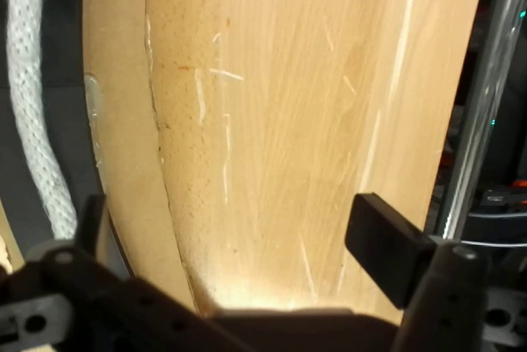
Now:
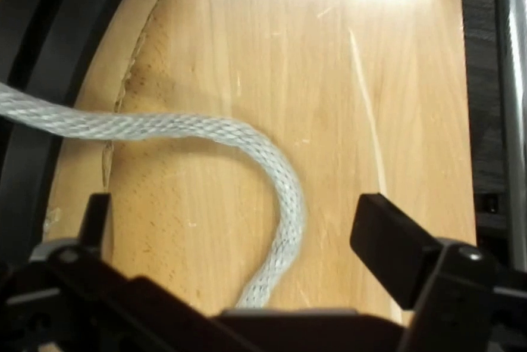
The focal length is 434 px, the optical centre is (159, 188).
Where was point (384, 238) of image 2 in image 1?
on the gripper
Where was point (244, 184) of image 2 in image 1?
out of view
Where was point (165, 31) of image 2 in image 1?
out of view
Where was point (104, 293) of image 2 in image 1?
on the gripper
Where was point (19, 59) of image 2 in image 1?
out of view
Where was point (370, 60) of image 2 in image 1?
out of view
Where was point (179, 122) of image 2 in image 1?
out of view
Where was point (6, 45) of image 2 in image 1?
out of view
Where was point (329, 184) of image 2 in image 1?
out of view
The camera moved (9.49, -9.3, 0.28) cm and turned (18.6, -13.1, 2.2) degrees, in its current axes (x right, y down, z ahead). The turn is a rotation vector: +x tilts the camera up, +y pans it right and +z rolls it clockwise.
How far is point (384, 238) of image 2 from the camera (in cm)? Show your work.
Match in image 1: it moves with the camera, so can't triangulate
Depth ≈ 14.2 cm
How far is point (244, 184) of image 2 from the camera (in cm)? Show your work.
Match in image 1: out of view, so can't triangulate
Depth ≈ 32.2 cm
